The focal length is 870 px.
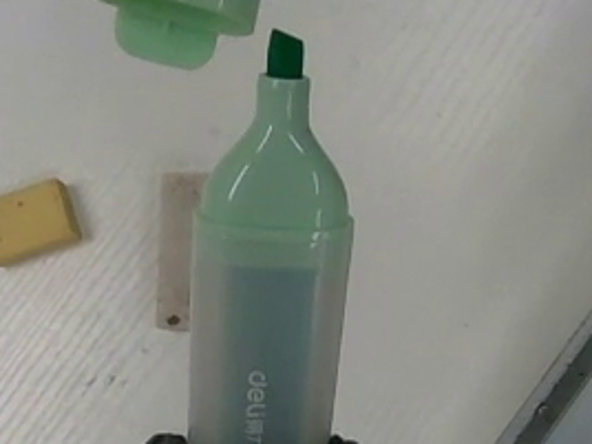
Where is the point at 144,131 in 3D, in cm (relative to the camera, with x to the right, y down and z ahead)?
(-5.4, -3.2, 31.6)

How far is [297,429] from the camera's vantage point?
0.132 m

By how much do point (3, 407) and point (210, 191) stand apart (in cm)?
20.9

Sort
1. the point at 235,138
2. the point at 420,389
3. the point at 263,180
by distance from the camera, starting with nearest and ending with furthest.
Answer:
the point at 263,180, the point at 420,389, the point at 235,138

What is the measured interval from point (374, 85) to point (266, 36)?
43 mm

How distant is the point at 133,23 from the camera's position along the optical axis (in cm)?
11.8

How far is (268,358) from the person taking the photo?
128 millimetres

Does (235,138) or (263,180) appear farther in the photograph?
(235,138)

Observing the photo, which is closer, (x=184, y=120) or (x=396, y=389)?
(x=396, y=389)

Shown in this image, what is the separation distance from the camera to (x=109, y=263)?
0.308 meters

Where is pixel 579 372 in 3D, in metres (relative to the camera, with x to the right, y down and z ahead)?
(0.100, 0.053, 0.300)

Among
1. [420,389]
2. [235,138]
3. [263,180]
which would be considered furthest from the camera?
[235,138]

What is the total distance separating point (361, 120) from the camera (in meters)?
0.312

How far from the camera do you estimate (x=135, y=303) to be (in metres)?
0.305

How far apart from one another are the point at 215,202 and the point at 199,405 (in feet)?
0.108

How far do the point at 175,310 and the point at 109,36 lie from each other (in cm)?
10.5

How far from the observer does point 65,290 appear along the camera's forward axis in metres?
0.307

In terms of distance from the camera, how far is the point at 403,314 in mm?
299

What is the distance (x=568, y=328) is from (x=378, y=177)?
84 mm

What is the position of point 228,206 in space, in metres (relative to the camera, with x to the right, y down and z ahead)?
(-0.010, -0.002, 0.124)

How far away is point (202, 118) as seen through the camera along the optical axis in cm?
31.6

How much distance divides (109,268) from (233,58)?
8.7 centimetres

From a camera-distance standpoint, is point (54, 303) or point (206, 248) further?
point (54, 303)
